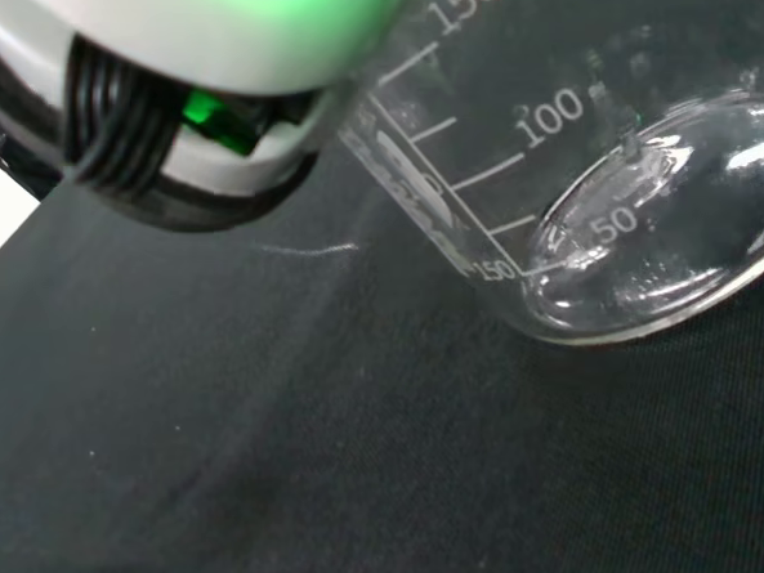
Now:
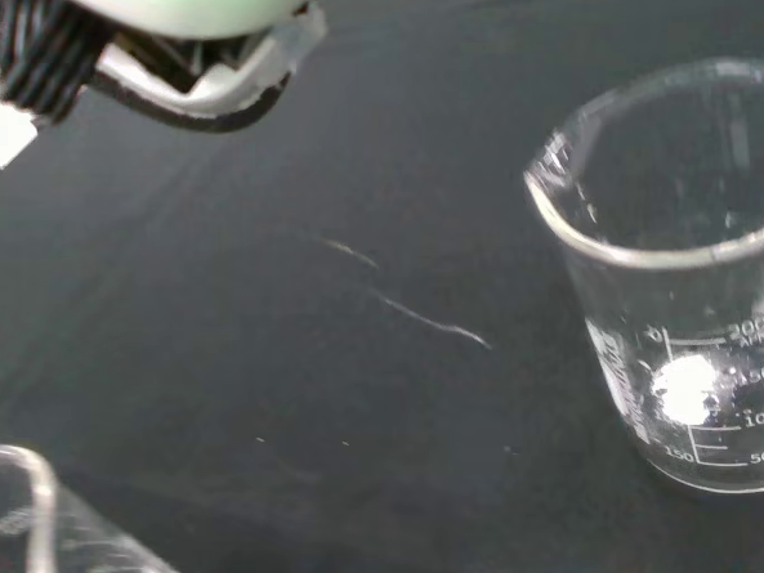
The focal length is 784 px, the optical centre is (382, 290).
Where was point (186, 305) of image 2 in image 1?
[78, 326]
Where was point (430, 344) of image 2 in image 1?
[297, 278]
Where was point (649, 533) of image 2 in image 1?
[540, 443]
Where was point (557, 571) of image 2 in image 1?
[393, 542]
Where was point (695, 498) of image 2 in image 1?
[616, 367]
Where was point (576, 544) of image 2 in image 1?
[428, 489]
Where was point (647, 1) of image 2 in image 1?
out of view
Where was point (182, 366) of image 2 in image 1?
[51, 391]
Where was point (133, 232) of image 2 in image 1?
[62, 273]
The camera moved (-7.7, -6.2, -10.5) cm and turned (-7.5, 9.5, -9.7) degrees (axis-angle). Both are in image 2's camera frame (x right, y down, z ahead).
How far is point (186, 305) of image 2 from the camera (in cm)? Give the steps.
Same point in image 1: (78, 326)
Lens distortion: small
With the camera's turn undone = (78, 326) rotated by (7.5, -9.5, 9.7) degrees = (-79, 154)
Shift in x = -79 - 186 = -265 px
Pixels from centre = -79 - 382 = -461 px
Depth = (focal length * move right - pixels from centre * move ahead) / shift = (784 * (-7.7) - (-461) * (-10.5)) / (-265) = (-6036.8 - 4840.5) / (-265) = -10877.3 / (-265) = 41.0 cm
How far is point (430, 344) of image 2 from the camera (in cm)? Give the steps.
Same point in image 1: (297, 278)
Lens distortion: small
With the camera's turn undone = (297, 278) rotated by (7.5, -9.5, 9.7) degrees = (173, 147)
Shift in x = 173 - 430 = -257 px
Pixels from centre = 173 - 382 = -209 px
Depth = (focal length * move right - pixels from centre * move ahead) / shift = (784 * (-7.7) - (-209) * (-10.5)) / (-257) = (-6036.8 - 2194.5) / (-257) = -8231.3 / (-257) = 32.0 cm
